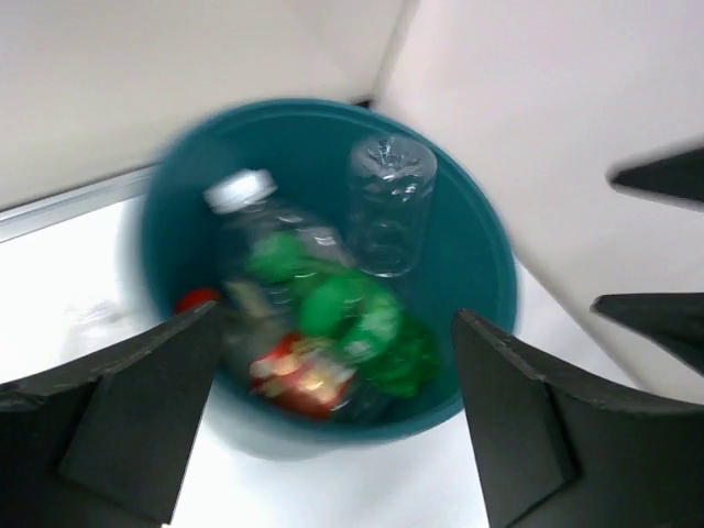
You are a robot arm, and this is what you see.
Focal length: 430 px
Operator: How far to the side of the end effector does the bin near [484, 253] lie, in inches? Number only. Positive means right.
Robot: +4.0
